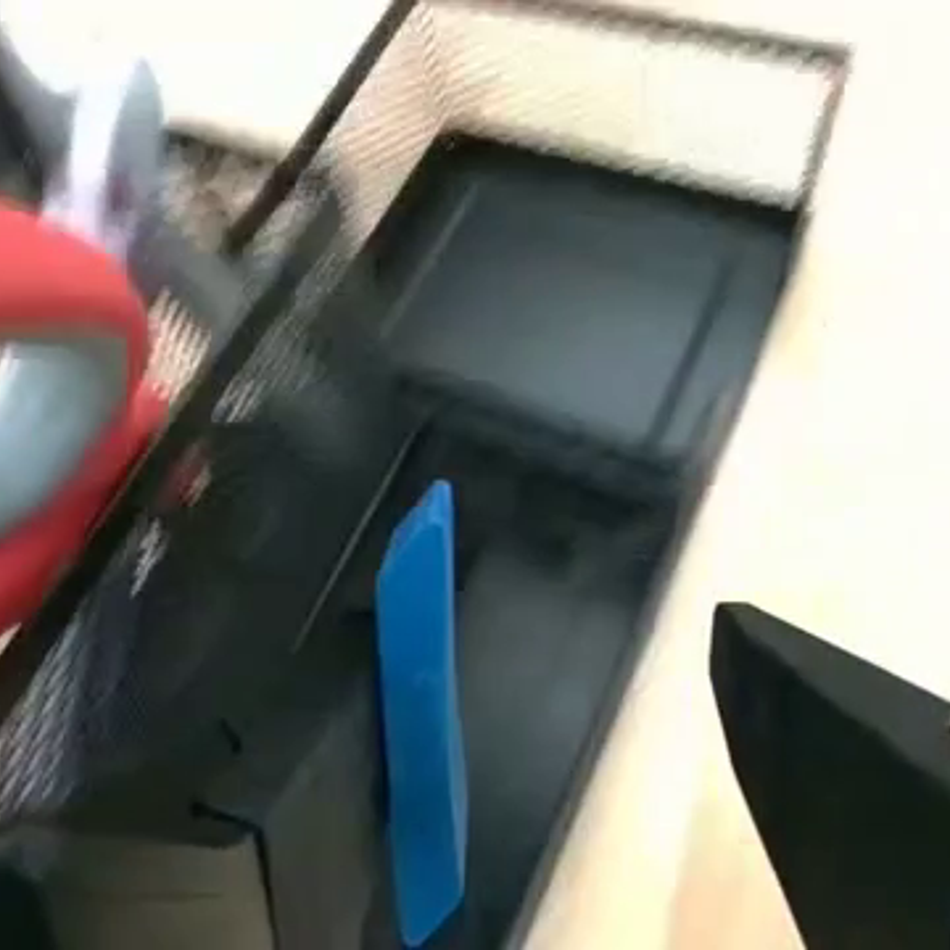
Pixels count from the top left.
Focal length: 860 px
(1) Is the blue block near [407, 655] positioned less than 0.7 inches from the arm's fingertips? (Y/N)
Solution: N
